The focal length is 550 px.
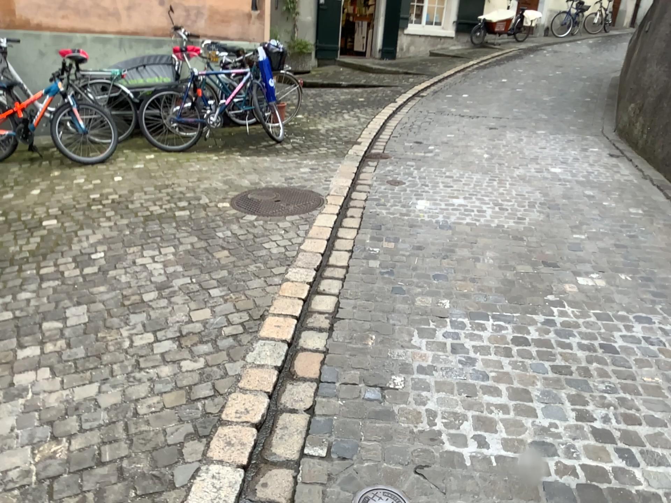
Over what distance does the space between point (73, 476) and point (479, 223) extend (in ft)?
10.7

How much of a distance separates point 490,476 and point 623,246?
8.45ft

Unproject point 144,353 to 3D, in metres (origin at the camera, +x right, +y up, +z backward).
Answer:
(-0.83, -0.45, -2.47)

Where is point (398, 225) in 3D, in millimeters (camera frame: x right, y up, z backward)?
(505, 196, -4090)

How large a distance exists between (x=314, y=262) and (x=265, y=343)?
0.94m

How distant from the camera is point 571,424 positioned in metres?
2.16

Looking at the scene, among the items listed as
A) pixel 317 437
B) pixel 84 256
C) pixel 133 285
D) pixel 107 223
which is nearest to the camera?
pixel 317 437

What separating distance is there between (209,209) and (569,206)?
293 centimetres

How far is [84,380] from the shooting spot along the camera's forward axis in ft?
7.55

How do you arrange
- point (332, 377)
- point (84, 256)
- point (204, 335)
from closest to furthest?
point (332, 377)
point (204, 335)
point (84, 256)

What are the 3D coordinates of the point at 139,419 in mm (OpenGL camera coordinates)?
(-714, -626, -2070)

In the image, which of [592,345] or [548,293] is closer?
[592,345]

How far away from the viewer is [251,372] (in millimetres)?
2340

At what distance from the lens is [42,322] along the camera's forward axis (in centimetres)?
275

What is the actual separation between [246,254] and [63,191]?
239cm

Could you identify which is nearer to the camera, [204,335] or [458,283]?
[204,335]

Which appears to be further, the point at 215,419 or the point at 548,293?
the point at 548,293

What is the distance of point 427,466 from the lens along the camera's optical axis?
1932mm

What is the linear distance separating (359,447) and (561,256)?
2280mm

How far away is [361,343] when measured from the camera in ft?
8.66

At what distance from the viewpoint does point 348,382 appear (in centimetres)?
236

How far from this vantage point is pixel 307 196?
14.9 feet

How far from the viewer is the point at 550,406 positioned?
7.40ft
